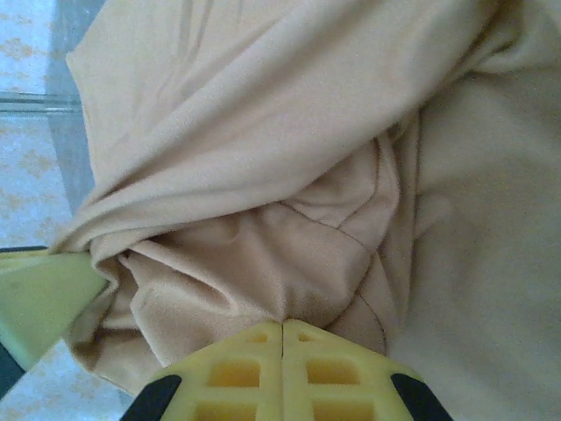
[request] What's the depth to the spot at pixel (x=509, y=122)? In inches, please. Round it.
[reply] 4 inches
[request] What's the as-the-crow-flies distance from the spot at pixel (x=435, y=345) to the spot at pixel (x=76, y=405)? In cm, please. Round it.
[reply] 68 centimeters
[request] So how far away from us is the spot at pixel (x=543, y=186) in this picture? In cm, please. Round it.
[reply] 9 centimeters
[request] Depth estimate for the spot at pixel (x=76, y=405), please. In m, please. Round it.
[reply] 0.58 meters
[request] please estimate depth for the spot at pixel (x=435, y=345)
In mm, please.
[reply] 124 millimeters
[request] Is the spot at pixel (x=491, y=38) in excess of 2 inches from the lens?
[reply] yes
